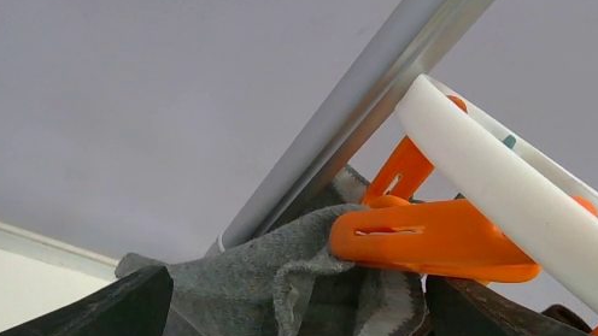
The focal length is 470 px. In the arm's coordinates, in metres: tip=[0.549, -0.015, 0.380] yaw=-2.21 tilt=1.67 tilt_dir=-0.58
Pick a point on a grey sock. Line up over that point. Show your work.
Grey sock: pixel (273, 318)
Going straight down, the gripper lands at: (297, 273)
Offset right in the image: about 0.000 m
Offset up in the image: about -0.008 m
Image right, in the arm's axes = (cos(yaw), sin(yaw)) = (cos(-2.21), sin(-2.21)) = (-0.597, -0.803)
Image up, in the arm's axes = (-sin(yaw), cos(yaw)) = (0.803, -0.597)
Move = offset right * image right + offset up * image up = 0.000 * (-0.597, -0.803) + (-0.008) * (0.803, -0.597) = (-0.006, 0.005) m
New position = tip + move = (0.549, -0.015) + (-0.006, 0.005) = (0.543, -0.010) m
Length of the move = sqrt((-0.006)^2 + 0.005^2) = 0.008 m
Lined up already (within 0.02 m)? 0.008 < 0.02, so yes
